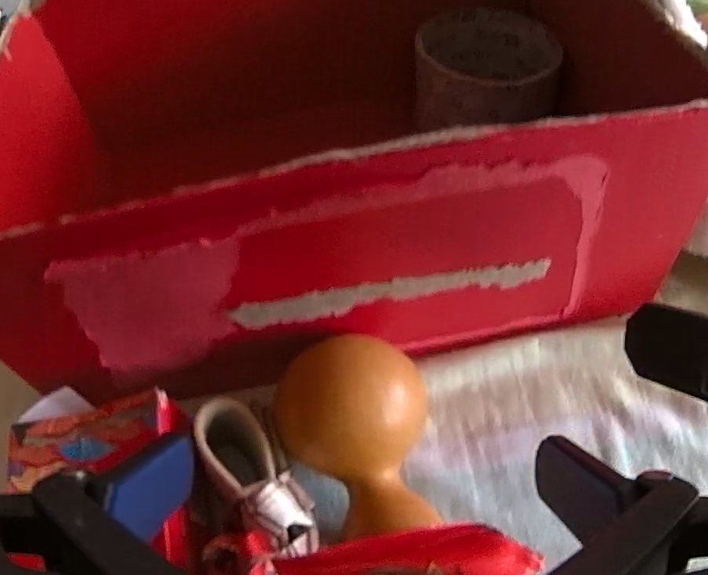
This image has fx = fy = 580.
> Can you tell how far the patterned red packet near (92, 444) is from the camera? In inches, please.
About 8.0 inches.
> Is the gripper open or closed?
Open
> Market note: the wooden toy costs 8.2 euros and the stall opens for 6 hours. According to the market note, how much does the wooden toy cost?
8.2 euros
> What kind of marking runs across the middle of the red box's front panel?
A pale, ragged torn strip
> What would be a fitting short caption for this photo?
Gripper over small items beside an open red box
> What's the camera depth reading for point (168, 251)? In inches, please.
About 6.6 inches.
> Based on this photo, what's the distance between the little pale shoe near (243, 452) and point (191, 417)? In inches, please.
About 2.1 inches.
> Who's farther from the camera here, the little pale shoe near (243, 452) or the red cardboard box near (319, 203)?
The little pale shoe.
